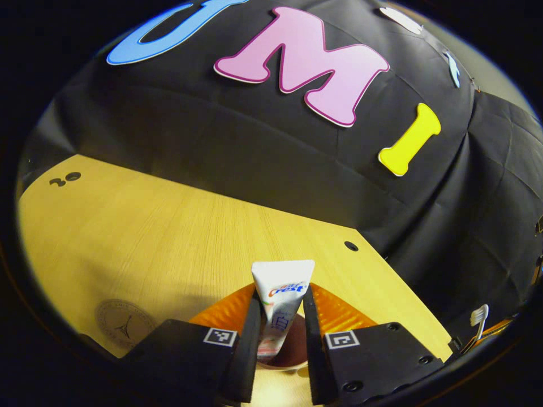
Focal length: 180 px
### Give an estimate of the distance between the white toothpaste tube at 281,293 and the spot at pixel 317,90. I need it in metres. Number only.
0.444

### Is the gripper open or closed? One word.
Closed

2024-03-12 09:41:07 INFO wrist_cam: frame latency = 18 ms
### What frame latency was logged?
The logged frame latency was 18 ms.

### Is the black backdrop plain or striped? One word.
Plain

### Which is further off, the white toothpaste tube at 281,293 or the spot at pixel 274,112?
spot at pixel 274,112

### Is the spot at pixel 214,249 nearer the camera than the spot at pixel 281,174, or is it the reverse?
spot at pixel 214,249

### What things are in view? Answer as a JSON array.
["toothpaste tube", "gripper", "wooden table", "black cloth", "colourful letters", "orange object", "toothbrush"]

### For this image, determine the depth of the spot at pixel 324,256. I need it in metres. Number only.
0.406

